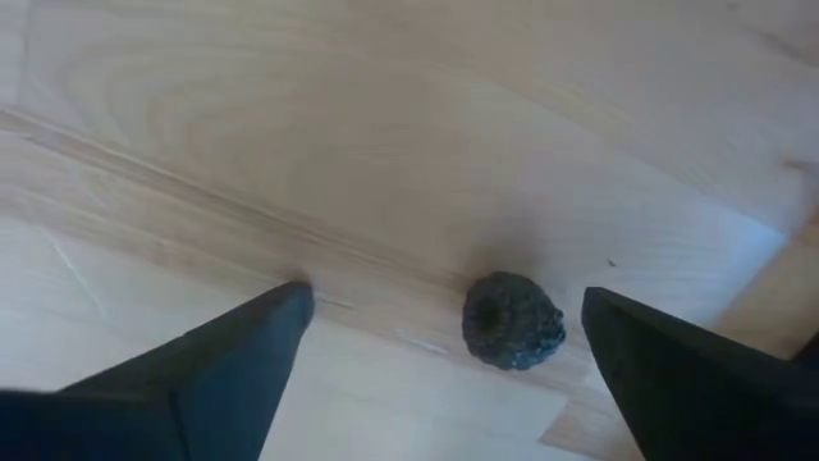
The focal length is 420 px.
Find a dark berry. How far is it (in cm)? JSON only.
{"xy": [513, 319], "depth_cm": 10.2}
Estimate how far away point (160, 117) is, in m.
0.089
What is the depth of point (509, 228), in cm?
10.6
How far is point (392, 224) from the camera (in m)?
0.103
